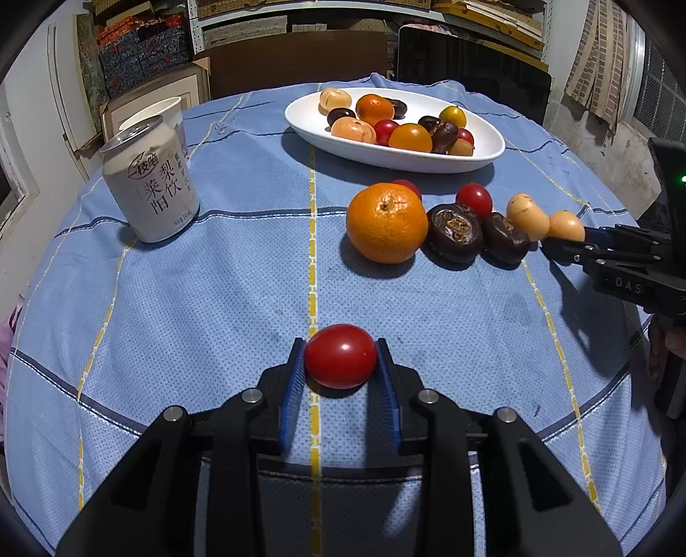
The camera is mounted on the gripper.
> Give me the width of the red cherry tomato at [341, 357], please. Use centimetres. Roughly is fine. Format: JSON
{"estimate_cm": 3}
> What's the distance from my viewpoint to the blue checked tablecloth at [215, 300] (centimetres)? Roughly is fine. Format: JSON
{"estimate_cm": 14}
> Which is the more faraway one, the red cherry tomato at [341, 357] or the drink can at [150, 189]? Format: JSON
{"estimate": "drink can"}
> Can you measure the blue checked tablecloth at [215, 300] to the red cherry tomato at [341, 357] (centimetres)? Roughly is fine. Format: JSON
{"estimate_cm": 9}
